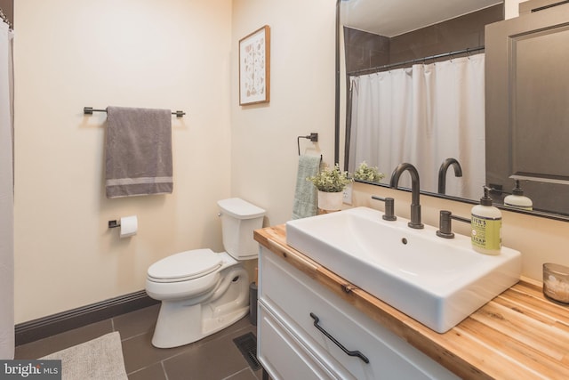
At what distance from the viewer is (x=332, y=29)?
143cm

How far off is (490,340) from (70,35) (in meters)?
2.42

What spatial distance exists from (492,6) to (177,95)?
1915 millimetres

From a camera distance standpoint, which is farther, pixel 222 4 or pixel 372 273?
pixel 222 4

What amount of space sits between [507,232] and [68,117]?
7.52 ft

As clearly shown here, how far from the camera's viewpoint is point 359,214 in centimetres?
118

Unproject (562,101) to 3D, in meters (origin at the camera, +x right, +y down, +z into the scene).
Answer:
(0.72, -0.23, 0.75)

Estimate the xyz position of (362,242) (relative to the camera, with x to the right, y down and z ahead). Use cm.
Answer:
(30, 20, 112)

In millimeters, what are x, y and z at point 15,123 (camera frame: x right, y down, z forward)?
(-1540, -382, 1648)

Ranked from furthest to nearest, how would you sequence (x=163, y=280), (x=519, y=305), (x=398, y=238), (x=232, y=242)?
(x=232, y=242), (x=163, y=280), (x=398, y=238), (x=519, y=305)

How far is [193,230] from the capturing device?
2326 millimetres

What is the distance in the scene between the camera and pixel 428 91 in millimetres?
1064

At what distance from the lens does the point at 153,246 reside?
2168 millimetres

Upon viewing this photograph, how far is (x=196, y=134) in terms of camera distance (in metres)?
2.25

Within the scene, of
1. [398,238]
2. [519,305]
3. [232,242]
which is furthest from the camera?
[232,242]

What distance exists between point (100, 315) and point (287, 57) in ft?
6.94

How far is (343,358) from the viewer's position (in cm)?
79

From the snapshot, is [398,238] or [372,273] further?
[398,238]

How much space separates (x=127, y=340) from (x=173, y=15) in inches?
87.3

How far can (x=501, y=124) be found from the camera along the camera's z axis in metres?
0.87

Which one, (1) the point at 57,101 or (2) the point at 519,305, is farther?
(1) the point at 57,101

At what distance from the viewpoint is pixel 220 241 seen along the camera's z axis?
2.47 metres

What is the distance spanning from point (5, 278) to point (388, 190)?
1.62 m
